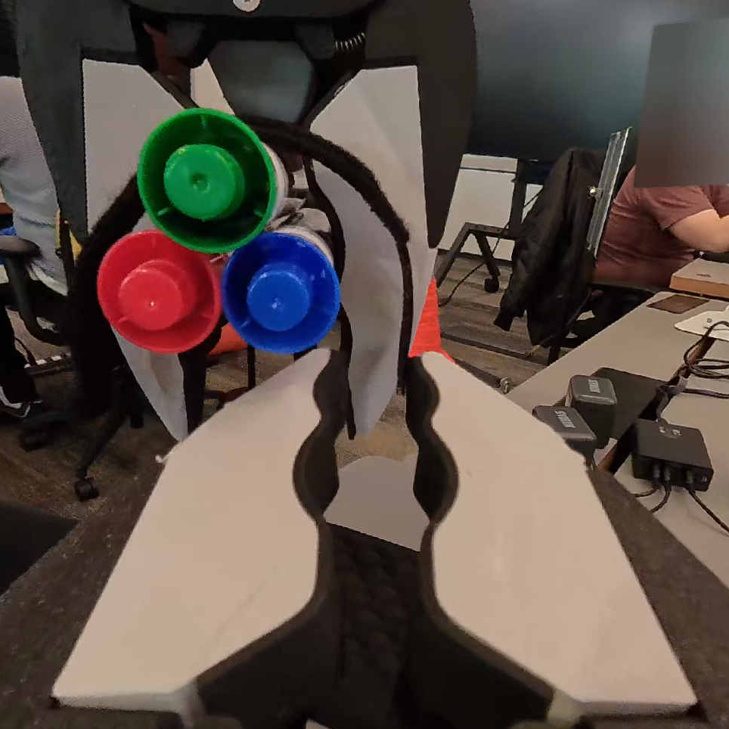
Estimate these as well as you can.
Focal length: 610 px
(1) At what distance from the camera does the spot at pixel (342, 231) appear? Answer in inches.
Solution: 5.9 inches
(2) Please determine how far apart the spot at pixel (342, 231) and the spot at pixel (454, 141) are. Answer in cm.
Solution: 3.3 centimetres
